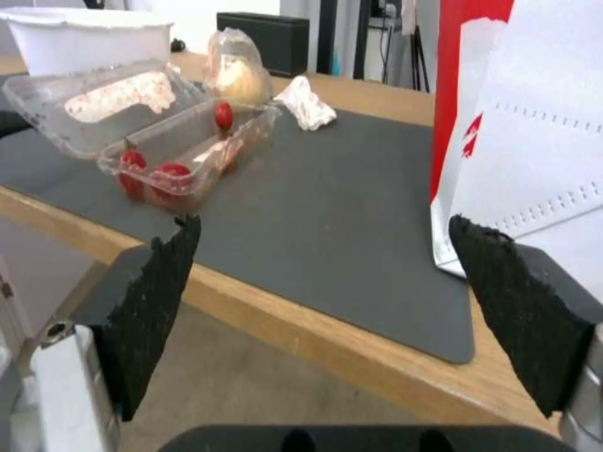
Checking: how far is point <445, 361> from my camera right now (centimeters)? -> approx. 19 centimeters
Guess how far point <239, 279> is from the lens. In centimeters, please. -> approx. 22 centimeters
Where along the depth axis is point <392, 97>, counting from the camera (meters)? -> approx. 0.66 meters
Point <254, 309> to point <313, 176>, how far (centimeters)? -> approx. 17 centimeters
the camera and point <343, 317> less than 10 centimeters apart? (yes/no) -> no
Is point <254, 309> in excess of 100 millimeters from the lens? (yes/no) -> yes
